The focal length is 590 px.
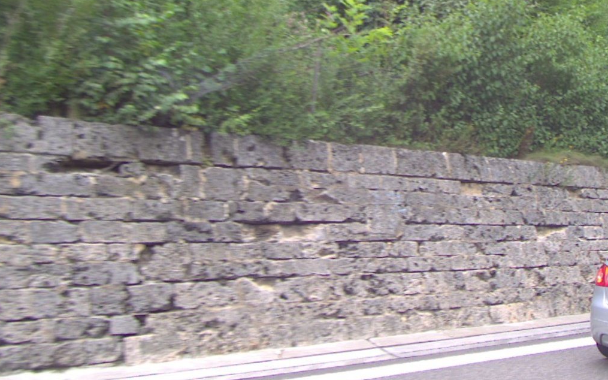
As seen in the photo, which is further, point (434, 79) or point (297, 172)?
point (434, 79)

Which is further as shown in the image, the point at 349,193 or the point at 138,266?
the point at 349,193

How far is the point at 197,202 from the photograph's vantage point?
6.16 meters

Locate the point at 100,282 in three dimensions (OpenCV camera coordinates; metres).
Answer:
(-1.88, 0.83, 5.57)

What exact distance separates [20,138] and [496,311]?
5939 mm

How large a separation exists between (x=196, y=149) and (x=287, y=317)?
6.53ft

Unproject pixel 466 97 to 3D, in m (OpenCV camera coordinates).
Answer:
(2.32, -1.26, 8.30)

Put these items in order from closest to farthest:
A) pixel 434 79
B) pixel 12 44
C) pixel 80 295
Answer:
1. pixel 80 295
2. pixel 12 44
3. pixel 434 79

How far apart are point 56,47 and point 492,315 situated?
235 inches

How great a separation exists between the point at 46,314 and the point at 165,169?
69.5 inches

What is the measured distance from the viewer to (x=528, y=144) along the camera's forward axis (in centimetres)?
923

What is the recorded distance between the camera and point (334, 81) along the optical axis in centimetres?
755

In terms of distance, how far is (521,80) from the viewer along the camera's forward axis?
8714mm

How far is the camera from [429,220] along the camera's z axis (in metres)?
7.57

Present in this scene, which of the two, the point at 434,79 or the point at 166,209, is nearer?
the point at 166,209

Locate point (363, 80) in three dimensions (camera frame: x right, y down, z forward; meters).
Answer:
(0.80, -1.41, 7.91)

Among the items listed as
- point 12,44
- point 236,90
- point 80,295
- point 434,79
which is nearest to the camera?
point 80,295

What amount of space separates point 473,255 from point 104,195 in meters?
4.72

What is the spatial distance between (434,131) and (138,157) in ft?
14.0

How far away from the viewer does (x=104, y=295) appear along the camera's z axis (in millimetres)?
5571

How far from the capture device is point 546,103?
9.30 m

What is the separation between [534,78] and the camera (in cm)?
920

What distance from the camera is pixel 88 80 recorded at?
6047 mm
